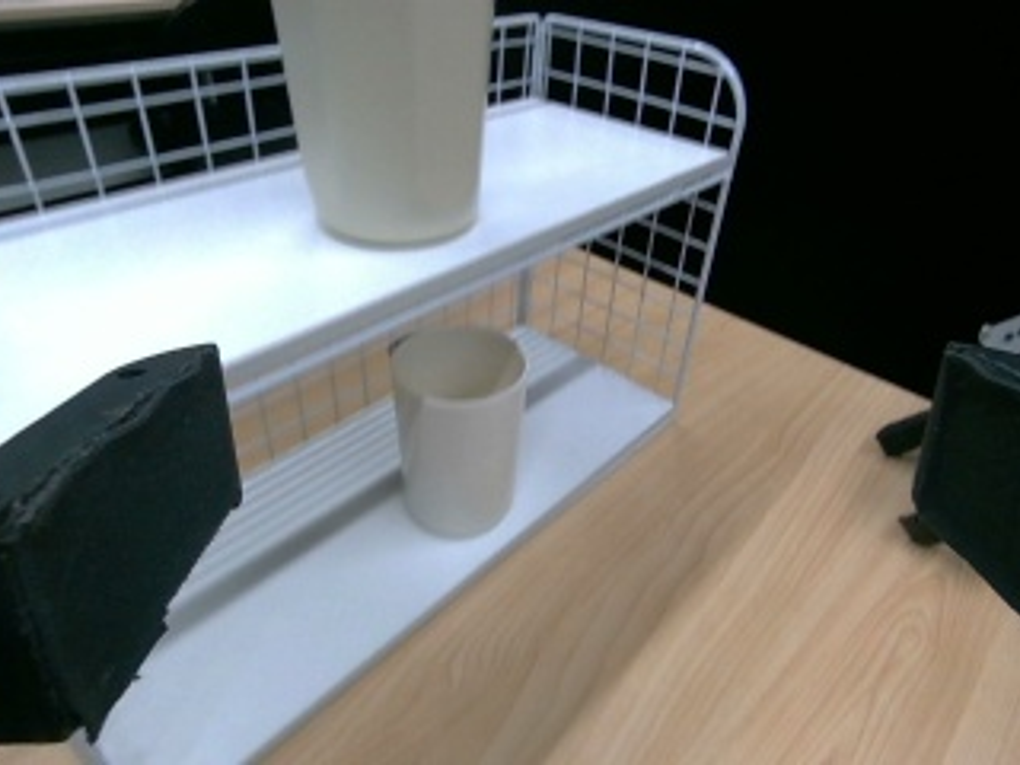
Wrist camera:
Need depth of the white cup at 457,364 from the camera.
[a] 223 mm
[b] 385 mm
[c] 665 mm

[b] 385 mm

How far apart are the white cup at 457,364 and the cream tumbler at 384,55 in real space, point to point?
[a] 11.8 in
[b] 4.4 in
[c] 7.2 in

[c] 7.2 in

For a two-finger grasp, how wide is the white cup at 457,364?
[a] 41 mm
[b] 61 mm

[b] 61 mm

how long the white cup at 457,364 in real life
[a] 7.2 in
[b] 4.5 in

[b] 4.5 in

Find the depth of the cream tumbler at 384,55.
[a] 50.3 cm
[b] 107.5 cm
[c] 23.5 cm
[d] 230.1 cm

[c] 23.5 cm

